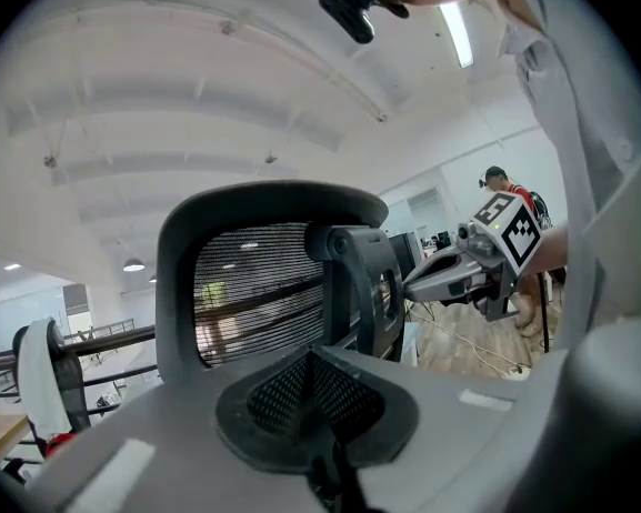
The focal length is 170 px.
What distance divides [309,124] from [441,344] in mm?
3725

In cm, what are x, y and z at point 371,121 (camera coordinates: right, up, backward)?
(100.5, 259.2, -269.1)

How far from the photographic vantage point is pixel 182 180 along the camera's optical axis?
2514mm

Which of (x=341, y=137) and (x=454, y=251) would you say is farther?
(x=341, y=137)

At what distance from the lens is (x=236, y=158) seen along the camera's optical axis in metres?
2.63

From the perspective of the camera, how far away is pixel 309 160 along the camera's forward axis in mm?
3305

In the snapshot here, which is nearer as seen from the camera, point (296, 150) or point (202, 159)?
point (202, 159)

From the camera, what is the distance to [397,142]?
2709mm

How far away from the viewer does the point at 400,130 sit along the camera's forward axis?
2579mm

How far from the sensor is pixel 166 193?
255.3cm

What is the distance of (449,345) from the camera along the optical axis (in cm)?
144.4

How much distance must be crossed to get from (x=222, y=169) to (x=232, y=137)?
72.0 cm

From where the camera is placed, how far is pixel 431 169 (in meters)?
2.54

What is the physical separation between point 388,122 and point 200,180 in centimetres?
380.5

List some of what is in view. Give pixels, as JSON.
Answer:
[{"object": "office chair", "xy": [254, 298]}, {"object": "white-covered chair", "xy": [37, 369]}, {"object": "dark railing", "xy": [109, 342]}]

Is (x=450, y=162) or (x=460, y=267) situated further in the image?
(x=450, y=162)

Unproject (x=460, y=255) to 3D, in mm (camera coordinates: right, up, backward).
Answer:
(191, 3, -193)

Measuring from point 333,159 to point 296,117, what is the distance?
1.36 m
